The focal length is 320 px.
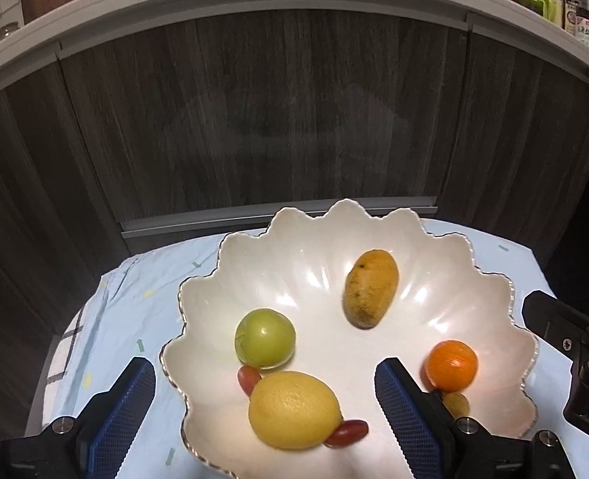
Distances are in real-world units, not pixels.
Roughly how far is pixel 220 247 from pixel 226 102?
0.790 ft

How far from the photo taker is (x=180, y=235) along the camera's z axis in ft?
1.714

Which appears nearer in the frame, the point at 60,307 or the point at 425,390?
the point at 425,390

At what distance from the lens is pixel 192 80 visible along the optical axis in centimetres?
37.4

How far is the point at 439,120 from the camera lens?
1.464ft

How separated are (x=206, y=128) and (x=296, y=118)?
130mm

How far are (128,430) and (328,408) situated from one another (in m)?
0.141

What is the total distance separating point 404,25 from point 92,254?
66.8 cm

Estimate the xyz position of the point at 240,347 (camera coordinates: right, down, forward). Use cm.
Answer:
(-4.0, 8.1, 22.5)

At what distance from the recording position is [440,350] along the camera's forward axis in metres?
0.217

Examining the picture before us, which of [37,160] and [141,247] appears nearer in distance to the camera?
[37,160]

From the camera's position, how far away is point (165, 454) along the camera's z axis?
0.604ft

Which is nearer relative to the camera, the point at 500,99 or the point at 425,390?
the point at 425,390

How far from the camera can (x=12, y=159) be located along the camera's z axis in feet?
1.217

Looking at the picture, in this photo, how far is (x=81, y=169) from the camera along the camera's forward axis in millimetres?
421

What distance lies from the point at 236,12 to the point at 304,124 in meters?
0.190

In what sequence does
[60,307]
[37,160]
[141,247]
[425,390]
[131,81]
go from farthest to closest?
1. [60,307]
2. [141,247]
3. [37,160]
4. [131,81]
5. [425,390]

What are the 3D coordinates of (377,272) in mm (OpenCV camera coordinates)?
(74, 28, 276)

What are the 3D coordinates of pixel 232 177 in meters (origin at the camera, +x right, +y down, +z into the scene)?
(-0.094, -0.098, 0.481)

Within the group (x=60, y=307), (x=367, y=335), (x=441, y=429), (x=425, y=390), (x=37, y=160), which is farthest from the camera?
(x=60, y=307)

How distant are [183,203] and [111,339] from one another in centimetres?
28.4

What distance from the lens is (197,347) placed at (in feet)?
0.711

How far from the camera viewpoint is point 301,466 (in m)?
0.179
